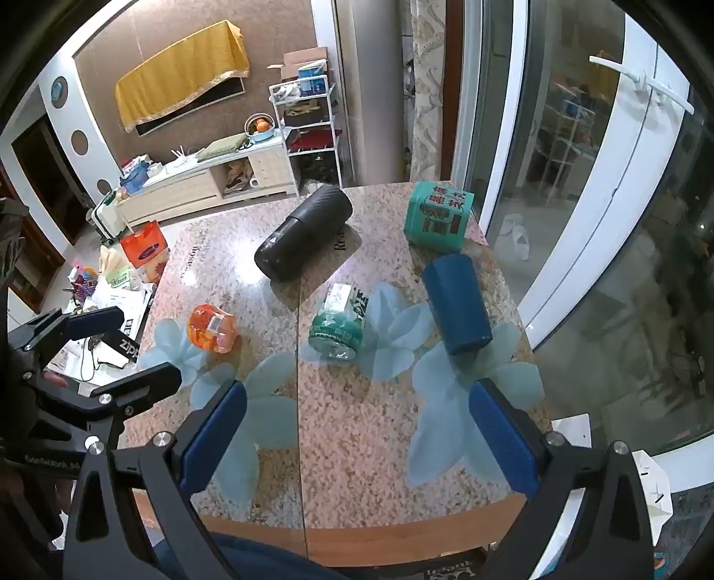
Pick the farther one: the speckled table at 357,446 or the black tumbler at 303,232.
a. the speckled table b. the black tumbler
b.

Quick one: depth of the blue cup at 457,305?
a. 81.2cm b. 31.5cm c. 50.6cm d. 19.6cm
b.

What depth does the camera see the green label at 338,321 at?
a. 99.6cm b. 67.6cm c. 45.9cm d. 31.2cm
d.

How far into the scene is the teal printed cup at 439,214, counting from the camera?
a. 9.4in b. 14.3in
b.

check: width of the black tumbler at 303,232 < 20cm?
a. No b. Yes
b.

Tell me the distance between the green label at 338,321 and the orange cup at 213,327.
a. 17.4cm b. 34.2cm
a.

